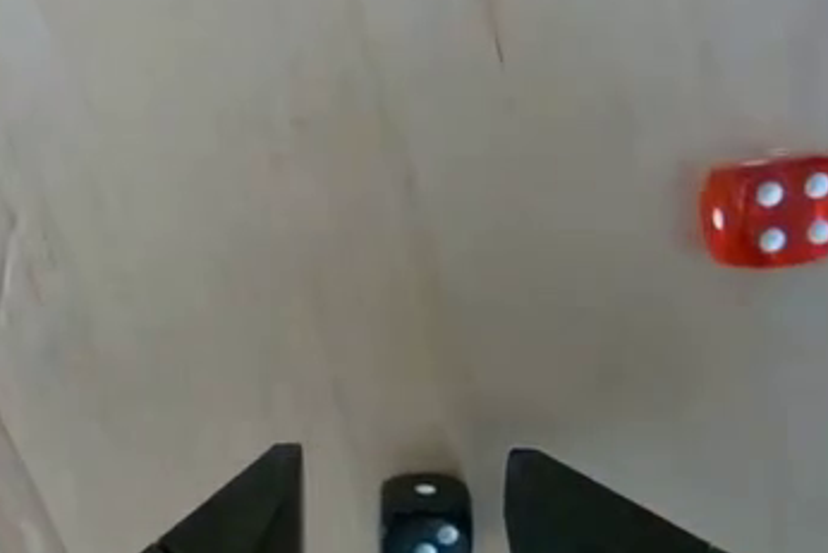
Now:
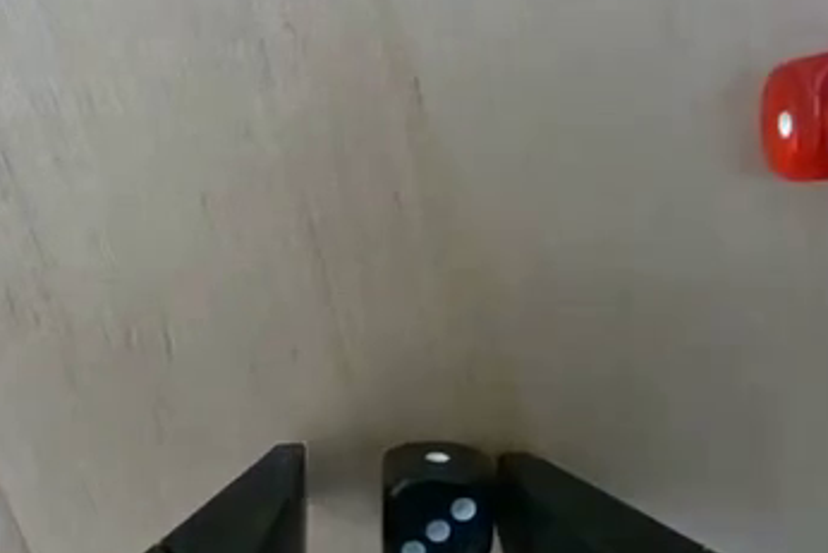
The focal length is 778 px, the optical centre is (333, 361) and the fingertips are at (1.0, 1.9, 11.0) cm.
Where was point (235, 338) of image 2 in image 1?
[248, 383]
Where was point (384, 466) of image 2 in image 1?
[381, 497]
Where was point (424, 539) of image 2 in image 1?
out of view
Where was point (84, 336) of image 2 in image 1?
[120, 382]
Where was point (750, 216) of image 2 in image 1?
[690, 289]
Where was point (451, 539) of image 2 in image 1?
out of view
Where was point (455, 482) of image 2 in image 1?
[440, 511]
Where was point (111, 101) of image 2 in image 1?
[145, 183]
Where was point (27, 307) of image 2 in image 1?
[70, 357]
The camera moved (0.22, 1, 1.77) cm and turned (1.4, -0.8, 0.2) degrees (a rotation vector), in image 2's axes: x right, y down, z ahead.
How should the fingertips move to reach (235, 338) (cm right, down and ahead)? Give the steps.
In image 1: (248, 383)
Lens distortion: small
With the camera's turn undone = (248, 383) rotated by (-1.4, 0.8, -0.2) degrees = (259, 402)
Shift in y = 402 − 338 = 64 px
Pixels from centre = 402 − 361 = 41 px
Depth = (focal length × move down − pixels from centre × move ahead) ÷ shift = (778 × 1 − 41 × 1.77) ÷ 64 = (778 − 72.57) ÷ 64 = 705.43 ÷ 64 = 11.0 cm
Right of the camera = (x − centre x) × depth ÷ focal length = (235 − 333) × 11.0 ÷ 778 = -1.4 cm
Down from the camera = (y − centre y) × depth ÷ focal length = (338 − 361) × 11.0 ÷ 778 = -0.3 cm
Offset = (right, down, depth) − fingertips = (-1.4, -0.3, 11.0) − (1.0, 1.9, 11.0) = (-2.4, -2.2, 0.0) cm
If I closed now, would that point be between the fingertips? no
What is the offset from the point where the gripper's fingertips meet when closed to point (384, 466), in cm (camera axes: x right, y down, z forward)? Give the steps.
In image 1: (381, 497)
Lens distortion: small
With the camera's turn undone = (381, 497) rotated by (-1.4, 0.8, -0.2) degrees = (393, 517)
Shift in y = 517 − 466 = 51 px
Pixels from centre = 517 − 361 = 156 px
Depth = (focal length × move down − pixels from centre × move ahead) ÷ shift = (778 × 1 − 156 × 1.77) ÷ 51 = (778 − 276.12) ÷ 51 = 501.88 ÷ 51 = 9.8 cm
Right of the camera = (x − centre x) × depth ÷ focal length = (384 − 333) × 9.8 ÷ 778 = 0.6 cm
Down from the camera = (y − centre y) × depth ÷ focal length = (466 − 361) × 9.8 ÷ 778 = 1.3 cm
Offset = (right, down, depth) − fingertips = (0.6, 1.3, 9.8) − (1.0, 1.9, 11.0) = (-0.4, -0.6, -1.2) cm
If I closed now, would that point be between the fingertips? yes
